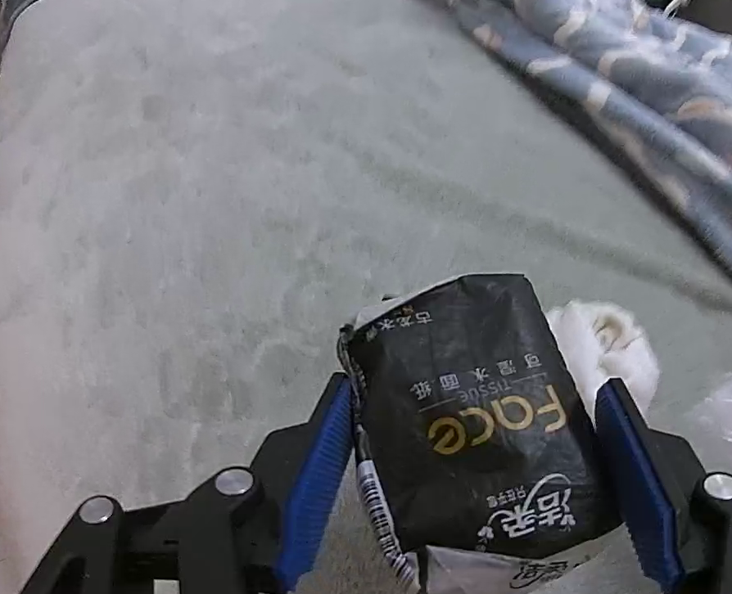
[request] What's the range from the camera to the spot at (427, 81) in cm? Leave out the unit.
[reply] 45.0
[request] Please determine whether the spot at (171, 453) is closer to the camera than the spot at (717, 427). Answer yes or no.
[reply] no
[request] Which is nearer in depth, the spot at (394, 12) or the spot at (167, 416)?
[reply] spot at (167, 416)
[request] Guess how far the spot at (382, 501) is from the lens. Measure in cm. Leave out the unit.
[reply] 10.0
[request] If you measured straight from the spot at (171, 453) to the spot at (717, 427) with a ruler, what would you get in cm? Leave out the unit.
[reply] 19.5
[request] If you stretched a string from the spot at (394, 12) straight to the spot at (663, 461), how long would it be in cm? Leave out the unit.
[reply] 67.2
